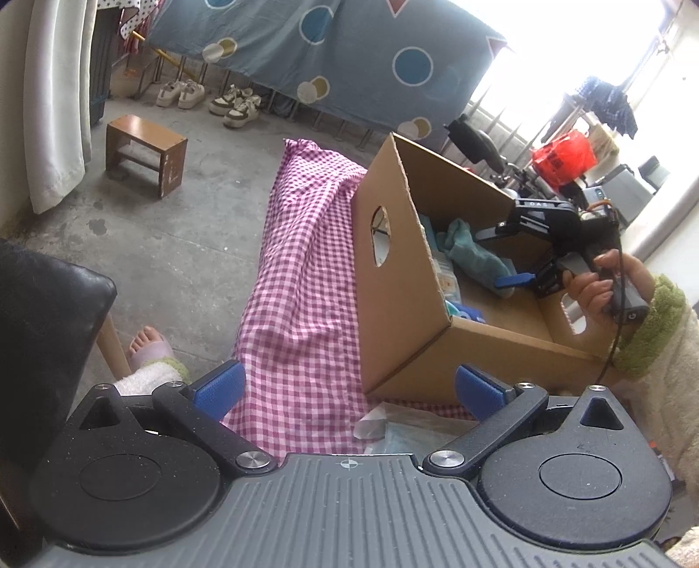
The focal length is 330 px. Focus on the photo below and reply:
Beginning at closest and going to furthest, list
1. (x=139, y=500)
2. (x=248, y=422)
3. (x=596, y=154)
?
(x=139, y=500) < (x=248, y=422) < (x=596, y=154)

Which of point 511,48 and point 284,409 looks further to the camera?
point 511,48

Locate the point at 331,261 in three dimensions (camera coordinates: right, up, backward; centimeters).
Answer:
(-2.2, 2.9, -34.6)

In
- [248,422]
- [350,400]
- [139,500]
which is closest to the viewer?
[139,500]

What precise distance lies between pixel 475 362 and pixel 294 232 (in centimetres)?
20.0

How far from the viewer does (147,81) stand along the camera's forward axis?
1.253 metres

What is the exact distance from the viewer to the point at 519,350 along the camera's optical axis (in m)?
0.217

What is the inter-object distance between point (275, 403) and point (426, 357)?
0.112 meters

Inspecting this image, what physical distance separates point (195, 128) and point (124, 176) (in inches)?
19.34

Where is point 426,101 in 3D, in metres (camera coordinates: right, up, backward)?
(0.383, 0.973, -1.484)

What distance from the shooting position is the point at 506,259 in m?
0.482

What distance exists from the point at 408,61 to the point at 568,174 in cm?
94.6

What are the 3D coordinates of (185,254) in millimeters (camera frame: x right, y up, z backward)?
(-460, 93, -819)

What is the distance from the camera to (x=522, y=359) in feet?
0.746

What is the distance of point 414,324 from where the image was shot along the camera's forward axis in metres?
0.218

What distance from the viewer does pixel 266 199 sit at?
112.2 cm

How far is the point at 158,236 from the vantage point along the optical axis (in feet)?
2.661

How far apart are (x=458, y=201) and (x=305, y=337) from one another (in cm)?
30.4

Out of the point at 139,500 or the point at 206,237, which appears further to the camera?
the point at 206,237

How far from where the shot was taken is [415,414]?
0.873 feet

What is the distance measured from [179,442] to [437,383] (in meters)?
0.217

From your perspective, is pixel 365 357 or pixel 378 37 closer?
pixel 365 357

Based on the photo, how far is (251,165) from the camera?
1212 millimetres
